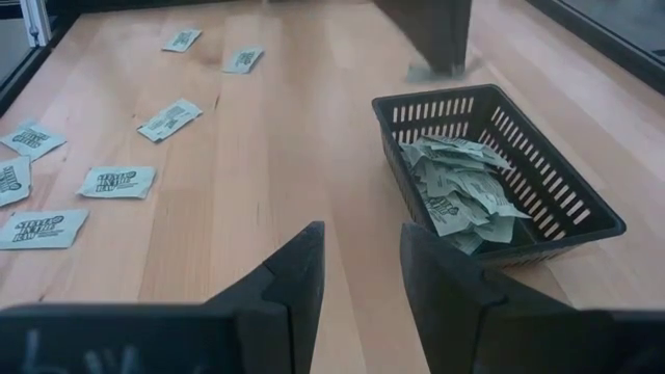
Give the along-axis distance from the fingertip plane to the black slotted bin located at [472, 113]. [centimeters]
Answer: 20.7 centimeters
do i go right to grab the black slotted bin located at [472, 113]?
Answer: Yes
